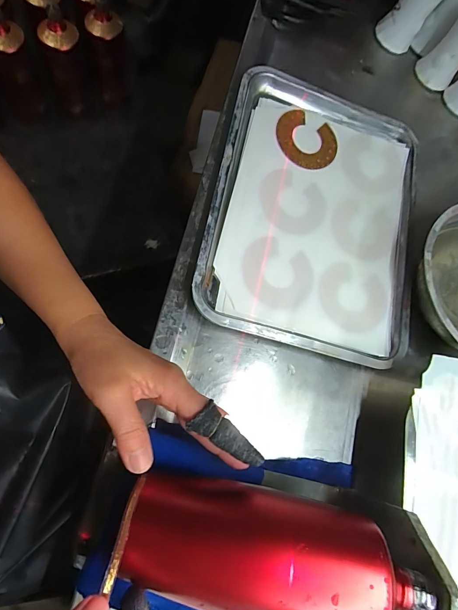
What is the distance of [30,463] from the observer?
26.3cm

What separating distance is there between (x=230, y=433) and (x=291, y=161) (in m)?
0.36

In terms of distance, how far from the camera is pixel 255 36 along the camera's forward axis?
0.52 meters

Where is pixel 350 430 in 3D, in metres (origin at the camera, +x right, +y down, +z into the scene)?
(0.135, 0.143, 0.362)

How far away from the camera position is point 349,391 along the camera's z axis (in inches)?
14.68

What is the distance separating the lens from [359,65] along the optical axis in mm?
551

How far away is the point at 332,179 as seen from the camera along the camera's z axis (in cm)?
45.2

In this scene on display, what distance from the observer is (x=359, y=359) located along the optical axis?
0.36 meters

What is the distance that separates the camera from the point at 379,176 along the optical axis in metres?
0.48

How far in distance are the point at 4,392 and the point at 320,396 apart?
0.31 metres

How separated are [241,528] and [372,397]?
0.28 metres

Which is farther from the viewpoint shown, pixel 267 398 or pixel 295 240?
pixel 295 240

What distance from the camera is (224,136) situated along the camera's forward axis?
1.360 feet

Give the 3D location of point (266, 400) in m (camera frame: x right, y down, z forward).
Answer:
(0.040, 0.105, 0.343)

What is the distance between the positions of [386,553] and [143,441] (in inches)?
6.79

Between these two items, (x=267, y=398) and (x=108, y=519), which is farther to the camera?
(x=267, y=398)

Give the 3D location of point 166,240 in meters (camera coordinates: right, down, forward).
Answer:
(-0.145, -0.140, 0.756)

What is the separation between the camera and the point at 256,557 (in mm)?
196

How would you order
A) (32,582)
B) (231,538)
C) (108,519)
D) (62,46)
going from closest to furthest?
(231,538)
(108,519)
(32,582)
(62,46)

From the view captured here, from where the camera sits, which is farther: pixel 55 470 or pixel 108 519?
pixel 55 470

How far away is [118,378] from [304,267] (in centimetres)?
27.1

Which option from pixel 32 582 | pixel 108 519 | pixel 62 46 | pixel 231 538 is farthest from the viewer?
pixel 62 46

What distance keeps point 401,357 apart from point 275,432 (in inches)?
6.66
